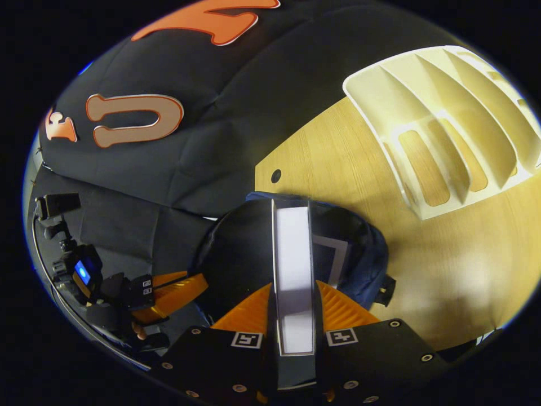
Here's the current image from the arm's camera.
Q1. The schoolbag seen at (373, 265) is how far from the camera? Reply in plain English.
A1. Roughly 25.9cm.

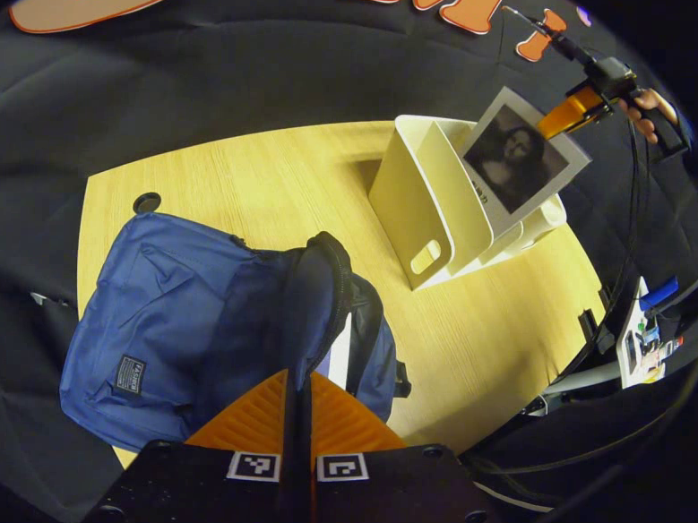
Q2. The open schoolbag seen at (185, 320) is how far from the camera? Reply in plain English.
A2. Roughly 26.3cm.

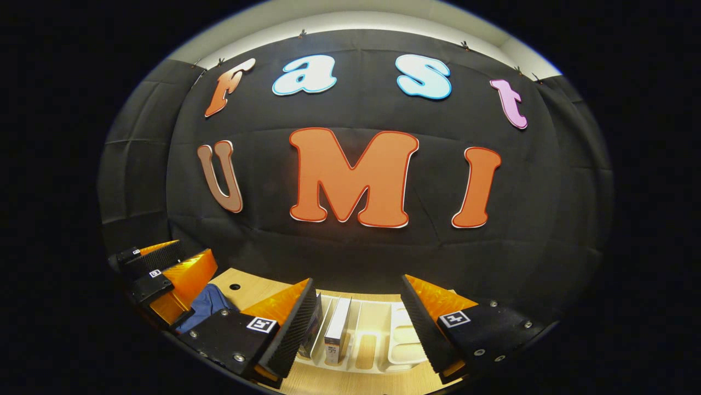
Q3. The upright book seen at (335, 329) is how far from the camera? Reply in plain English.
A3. Roughly 23.7cm.

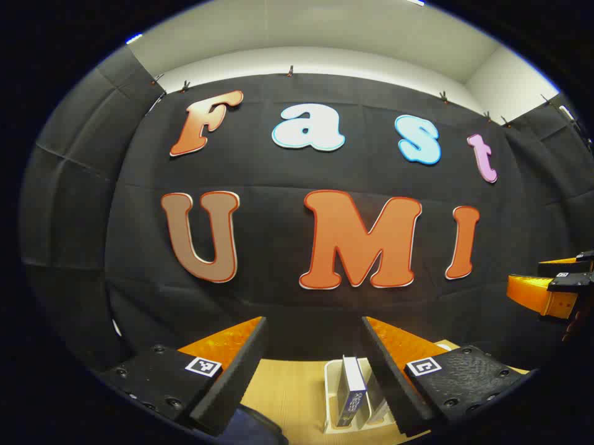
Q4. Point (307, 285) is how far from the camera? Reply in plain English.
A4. Roughly 55.7cm.

